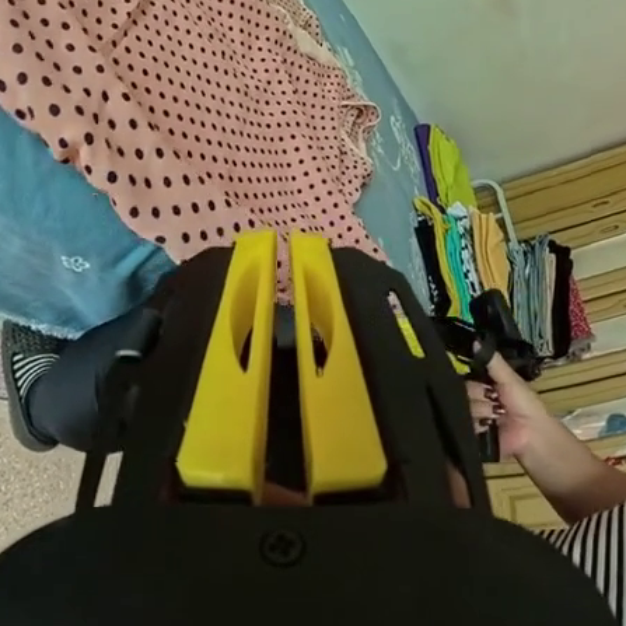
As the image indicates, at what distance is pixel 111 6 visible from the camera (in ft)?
1.122

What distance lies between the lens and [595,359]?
223.8 centimetres

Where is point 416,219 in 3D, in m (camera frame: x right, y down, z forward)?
(0.380, -0.332, 1.382)

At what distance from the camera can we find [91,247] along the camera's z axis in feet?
1.214

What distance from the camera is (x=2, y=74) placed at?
207 millimetres

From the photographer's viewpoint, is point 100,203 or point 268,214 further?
point 268,214

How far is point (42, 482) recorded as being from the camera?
0.875 metres

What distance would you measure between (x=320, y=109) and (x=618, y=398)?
2.574 metres

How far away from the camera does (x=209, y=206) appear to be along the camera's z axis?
0.377 meters

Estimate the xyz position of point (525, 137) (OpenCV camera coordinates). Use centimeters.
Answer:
(138.6, -105.9, 215.6)

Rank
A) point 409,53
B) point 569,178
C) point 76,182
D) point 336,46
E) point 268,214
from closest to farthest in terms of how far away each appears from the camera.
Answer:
point 76,182, point 268,214, point 336,46, point 409,53, point 569,178

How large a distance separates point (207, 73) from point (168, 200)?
29.6cm

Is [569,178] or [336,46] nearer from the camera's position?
[336,46]

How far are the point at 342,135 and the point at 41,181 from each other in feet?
2.380

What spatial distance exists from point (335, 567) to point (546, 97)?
255.8 centimetres

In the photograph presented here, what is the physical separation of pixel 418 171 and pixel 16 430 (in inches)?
69.20

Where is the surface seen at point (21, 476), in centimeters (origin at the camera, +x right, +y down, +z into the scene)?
(-75.0, 46.7, 83.0)

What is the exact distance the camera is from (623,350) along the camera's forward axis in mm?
2124

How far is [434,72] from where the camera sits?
1.716 metres

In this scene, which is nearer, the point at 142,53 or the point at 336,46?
the point at 142,53

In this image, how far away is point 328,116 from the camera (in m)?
0.831

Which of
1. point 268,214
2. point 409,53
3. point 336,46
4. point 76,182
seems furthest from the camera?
point 409,53

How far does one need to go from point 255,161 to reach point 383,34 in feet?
4.751
